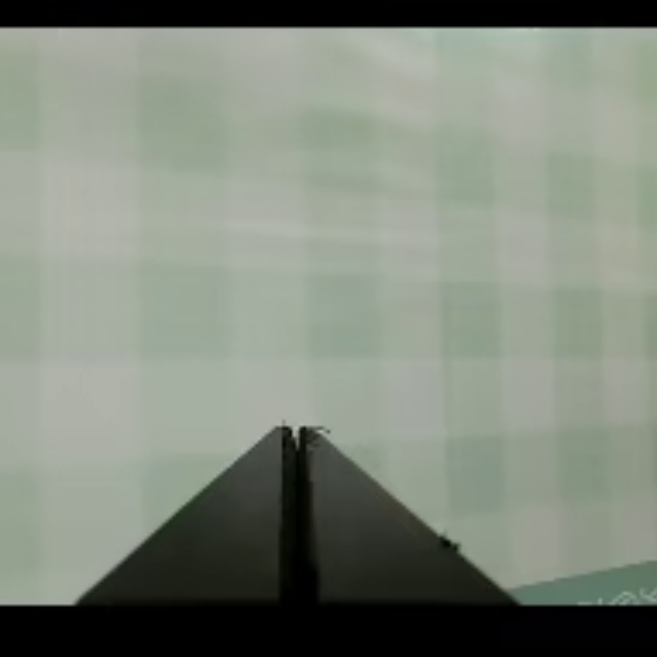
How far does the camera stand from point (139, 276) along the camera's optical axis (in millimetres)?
329

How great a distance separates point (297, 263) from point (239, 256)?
0.029m

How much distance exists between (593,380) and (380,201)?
0.167 meters

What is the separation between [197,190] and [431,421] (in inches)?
6.18

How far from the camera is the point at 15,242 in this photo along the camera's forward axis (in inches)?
11.96

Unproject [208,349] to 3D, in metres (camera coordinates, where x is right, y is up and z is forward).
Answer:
(-0.050, -0.009, 0.342)

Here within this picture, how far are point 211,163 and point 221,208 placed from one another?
0.019m

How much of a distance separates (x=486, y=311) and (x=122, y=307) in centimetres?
19.1

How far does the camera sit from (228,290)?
0.349m

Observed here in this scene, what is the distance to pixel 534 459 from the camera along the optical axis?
1.429 ft

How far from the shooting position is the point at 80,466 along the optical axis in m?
0.311

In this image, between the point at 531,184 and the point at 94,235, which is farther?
the point at 531,184

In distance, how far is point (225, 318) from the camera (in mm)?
347

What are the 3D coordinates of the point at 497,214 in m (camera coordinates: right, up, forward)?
(0.088, 0.059, 0.433)

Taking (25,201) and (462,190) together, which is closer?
(25,201)

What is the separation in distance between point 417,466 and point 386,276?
3.60 inches

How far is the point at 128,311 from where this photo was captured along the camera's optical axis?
325mm

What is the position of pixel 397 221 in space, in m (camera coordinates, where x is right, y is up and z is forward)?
(0.033, 0.051, 0.399)

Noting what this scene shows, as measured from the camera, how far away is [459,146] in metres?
0.422

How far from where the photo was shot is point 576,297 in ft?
1.509
